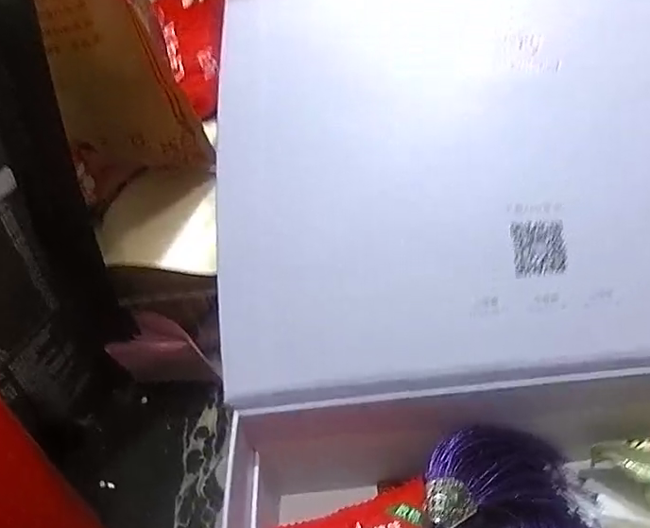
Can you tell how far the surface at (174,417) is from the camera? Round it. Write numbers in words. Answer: Twenty-seven centimetres.
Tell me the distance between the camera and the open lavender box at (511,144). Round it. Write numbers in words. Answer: Twenty centimetres.
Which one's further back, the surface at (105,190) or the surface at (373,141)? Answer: The surface at (105,190).
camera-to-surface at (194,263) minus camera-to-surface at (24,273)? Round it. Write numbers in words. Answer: Four centimetres.
